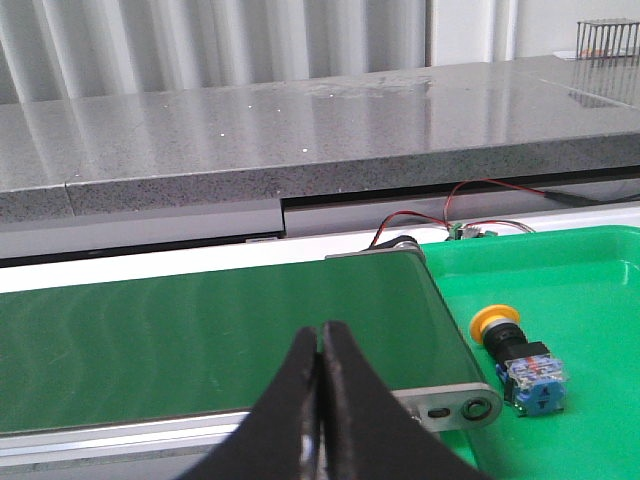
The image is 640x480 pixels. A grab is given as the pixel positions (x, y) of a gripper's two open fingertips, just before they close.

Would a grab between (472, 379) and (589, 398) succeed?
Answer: Yes

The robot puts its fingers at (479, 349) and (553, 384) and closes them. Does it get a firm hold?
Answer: No

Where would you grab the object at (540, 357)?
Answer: [[460, 365], [551, 343]]

